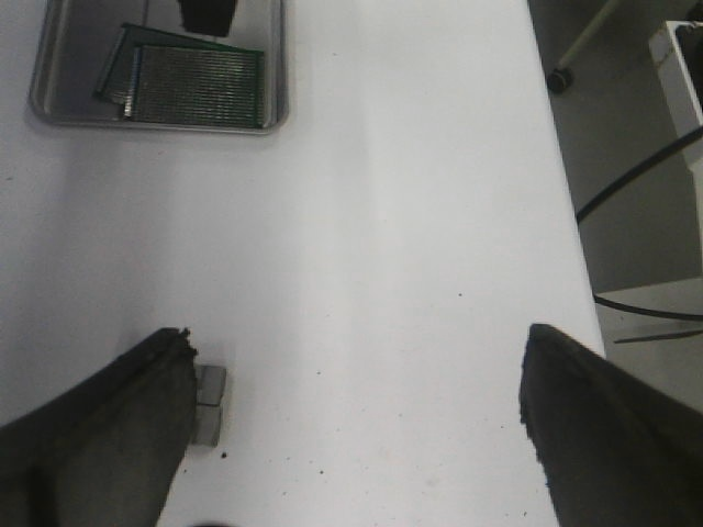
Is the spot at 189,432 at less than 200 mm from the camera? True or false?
True.
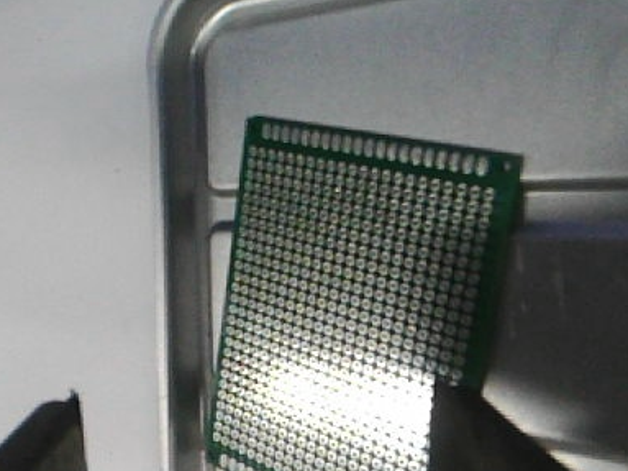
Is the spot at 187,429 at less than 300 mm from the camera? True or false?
True.
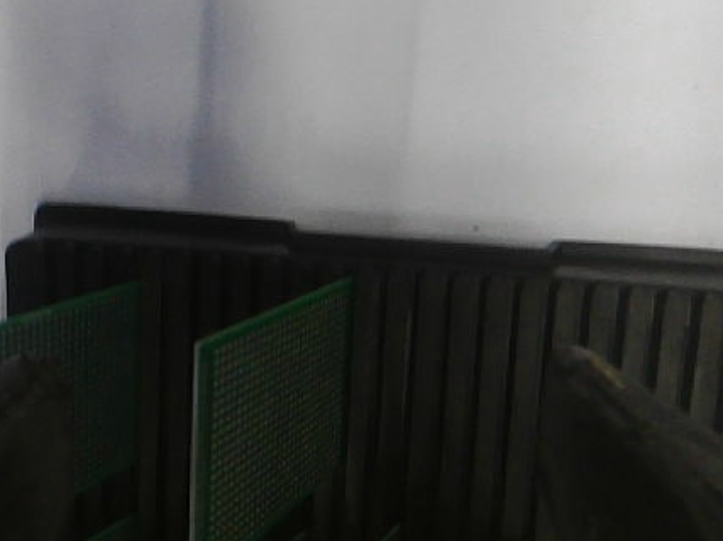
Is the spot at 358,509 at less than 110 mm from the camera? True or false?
False.
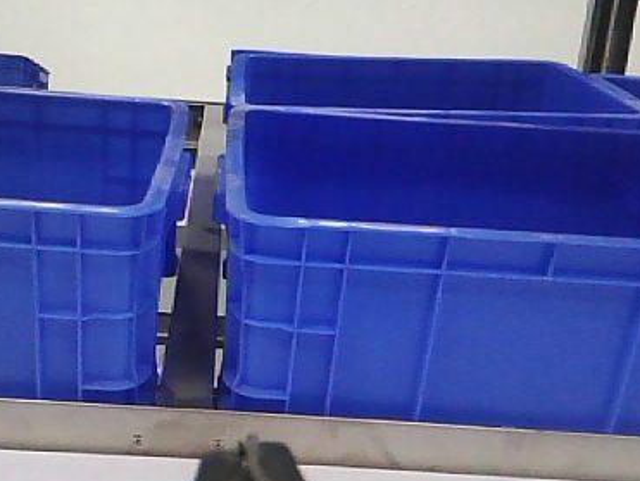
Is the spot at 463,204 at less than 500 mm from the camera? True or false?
False.
